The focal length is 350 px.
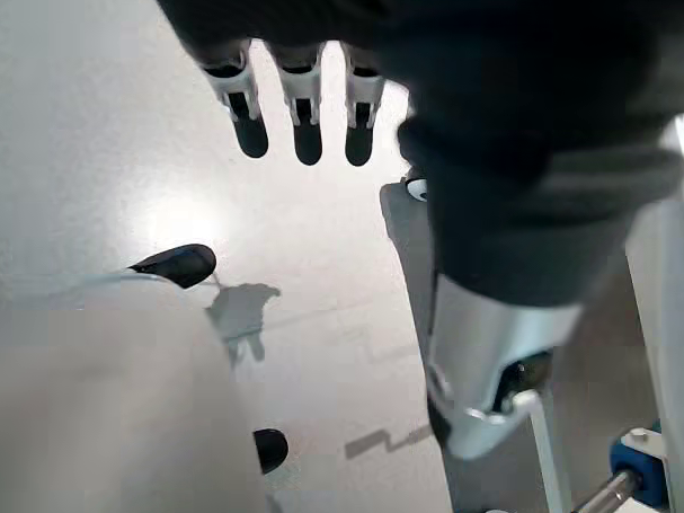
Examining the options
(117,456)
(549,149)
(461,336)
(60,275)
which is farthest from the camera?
(60,275)

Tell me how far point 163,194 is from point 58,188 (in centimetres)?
14.4

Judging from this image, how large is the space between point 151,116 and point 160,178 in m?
0.10

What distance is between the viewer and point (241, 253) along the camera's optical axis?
0.61m

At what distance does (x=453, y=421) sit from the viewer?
0.10 meters

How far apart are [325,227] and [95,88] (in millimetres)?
425

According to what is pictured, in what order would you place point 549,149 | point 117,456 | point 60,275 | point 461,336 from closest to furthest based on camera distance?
point 549,149 → point 461,336 → point 117,456 → point 60,275

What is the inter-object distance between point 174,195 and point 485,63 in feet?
2.03

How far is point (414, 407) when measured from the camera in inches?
26.35

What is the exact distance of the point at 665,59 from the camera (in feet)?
0.15

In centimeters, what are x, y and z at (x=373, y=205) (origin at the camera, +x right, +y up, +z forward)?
(6.0, 9.7, 68.2)

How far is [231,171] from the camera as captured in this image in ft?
2.01

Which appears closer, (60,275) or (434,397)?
(434,397)

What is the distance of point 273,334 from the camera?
607 millimetres

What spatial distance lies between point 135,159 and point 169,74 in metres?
0.15

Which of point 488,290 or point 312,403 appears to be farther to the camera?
point 312,403

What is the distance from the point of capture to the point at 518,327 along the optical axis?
0.246ft

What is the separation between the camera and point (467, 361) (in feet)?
0.28

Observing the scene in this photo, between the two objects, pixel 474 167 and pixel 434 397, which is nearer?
pixel 474 167

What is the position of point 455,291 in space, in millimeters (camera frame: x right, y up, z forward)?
(25, -8, 77)

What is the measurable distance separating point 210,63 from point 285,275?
0.52 m

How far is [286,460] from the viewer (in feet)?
1.94

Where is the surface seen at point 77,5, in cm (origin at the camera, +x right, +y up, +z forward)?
(-41.5, 39.3, 57.1)
